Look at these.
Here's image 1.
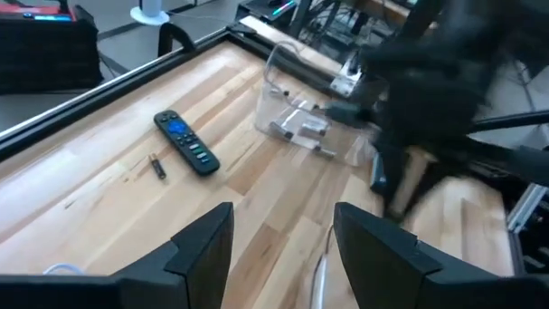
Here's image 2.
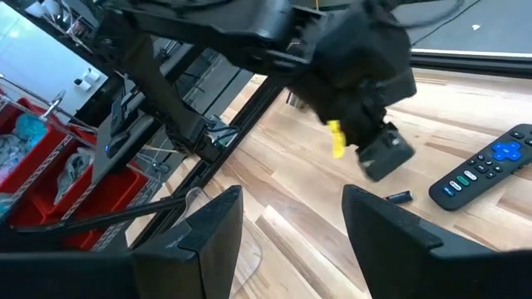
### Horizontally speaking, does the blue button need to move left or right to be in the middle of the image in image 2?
left

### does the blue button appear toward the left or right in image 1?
left

